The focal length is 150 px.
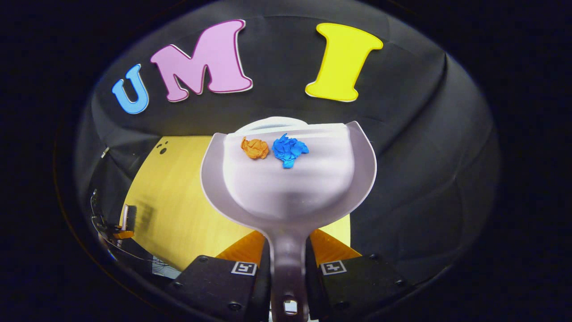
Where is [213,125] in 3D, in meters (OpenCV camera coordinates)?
(-0.315, -0.192, 0.540)

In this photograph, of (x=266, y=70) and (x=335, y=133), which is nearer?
(x=335, y=133)

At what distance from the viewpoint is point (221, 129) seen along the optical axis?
568 mm

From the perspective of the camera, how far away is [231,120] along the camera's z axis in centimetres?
50.7

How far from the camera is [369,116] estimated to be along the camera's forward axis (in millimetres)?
408

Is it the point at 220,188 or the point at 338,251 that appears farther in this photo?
the point at 220,188

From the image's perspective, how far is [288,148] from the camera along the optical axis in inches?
7.00

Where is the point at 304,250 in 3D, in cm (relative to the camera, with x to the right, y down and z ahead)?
(1.4, 7.6, 9.3)

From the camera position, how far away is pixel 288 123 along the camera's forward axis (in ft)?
1.180

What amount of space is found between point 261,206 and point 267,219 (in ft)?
0.066

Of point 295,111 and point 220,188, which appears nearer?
point 220,188

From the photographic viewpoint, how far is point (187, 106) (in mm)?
406

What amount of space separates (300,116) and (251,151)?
351 mm

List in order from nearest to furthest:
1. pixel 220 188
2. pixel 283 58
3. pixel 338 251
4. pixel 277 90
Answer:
pixel 338 251, pixel 220 188, pixel 283 58, pixel 277 90

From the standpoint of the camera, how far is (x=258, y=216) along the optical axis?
152mm

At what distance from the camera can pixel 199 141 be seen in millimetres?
629

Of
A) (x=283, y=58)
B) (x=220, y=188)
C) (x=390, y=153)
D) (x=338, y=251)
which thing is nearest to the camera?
(x=338, y=251)

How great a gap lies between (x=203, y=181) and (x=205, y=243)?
0.402m

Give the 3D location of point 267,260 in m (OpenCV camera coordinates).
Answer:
(-0.014, 0.075, 0.077)

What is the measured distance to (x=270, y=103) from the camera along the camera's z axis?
42.1cm

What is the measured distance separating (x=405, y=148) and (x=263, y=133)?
0.560 metres

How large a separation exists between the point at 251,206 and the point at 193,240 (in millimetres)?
426

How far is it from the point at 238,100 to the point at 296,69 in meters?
0.217
